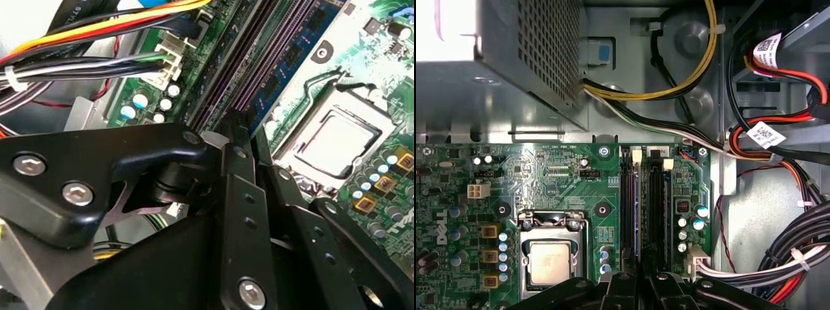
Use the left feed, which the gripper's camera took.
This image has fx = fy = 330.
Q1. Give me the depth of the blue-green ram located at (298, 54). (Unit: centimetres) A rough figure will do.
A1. 15

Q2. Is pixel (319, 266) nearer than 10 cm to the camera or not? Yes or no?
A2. Yes.

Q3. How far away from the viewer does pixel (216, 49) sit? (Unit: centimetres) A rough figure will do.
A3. 16

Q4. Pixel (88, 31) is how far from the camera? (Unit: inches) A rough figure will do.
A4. 4

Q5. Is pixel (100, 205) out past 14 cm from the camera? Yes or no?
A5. No.

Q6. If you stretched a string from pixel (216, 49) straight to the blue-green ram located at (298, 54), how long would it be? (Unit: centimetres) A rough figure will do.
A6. 4

